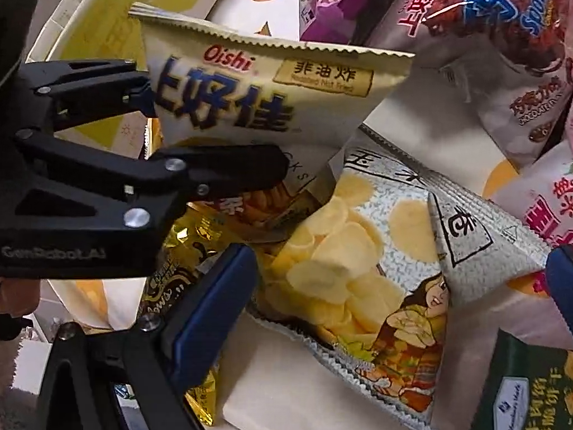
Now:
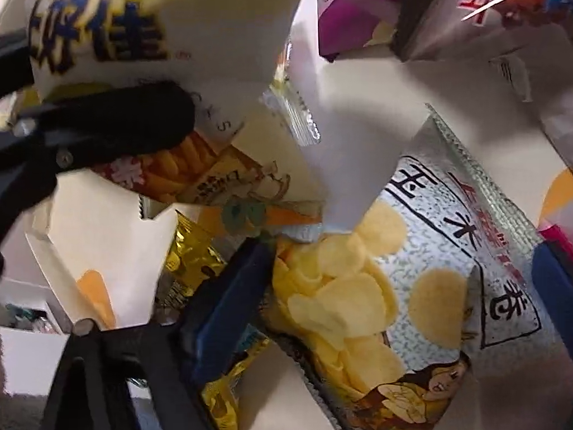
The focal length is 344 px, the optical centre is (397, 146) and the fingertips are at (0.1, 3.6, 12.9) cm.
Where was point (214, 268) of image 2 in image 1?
[206, 245]
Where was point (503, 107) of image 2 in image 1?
[451, 109]
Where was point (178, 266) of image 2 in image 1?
[174, 242]
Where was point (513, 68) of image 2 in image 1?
[456, 75]
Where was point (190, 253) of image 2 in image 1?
[185, 232]
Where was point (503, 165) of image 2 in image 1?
[450, 157]
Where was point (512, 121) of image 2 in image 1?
[461, 121]
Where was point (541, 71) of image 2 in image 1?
[476, 75]
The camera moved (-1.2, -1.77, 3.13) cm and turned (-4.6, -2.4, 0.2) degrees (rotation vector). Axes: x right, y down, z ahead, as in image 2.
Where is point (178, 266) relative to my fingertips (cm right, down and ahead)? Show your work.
In image 1: (174, 242)
Lens distortion: too large to triangulate
Depth by eye ≈ 13.7 cm
Right of the camera ≈ -10.8 cm
Down from the camera ≈ 5.9 cm
Offset = (right, down, depth) - fingertips = (-10.8, 5.9, 13.7) - (0.1, 3.6, 12.9) = (-10.9, 2.3, 0.8) cm
Between the fingers? no
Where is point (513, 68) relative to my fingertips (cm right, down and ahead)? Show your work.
In image 1: (456, 75)
Lens distortion: too large to triangulate
Depth by eye ≈ 13.7 cm
Right of the camera ≈ 4.9 cm
Down from the camera ≈ -3.3 cm
Offset = (right, down, depth) - fingertips = (4.9, -3.3, 13.7) - (0.1, 3.6, 12.9) = (4.8, -6.9, 0.8) cm
Between the fingers? no
